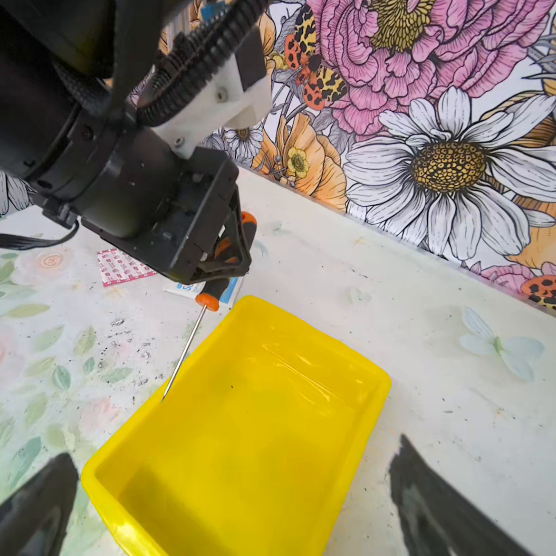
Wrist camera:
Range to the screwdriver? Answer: It's about 242 mm away.
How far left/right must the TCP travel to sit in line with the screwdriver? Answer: Should be 16 mm left.
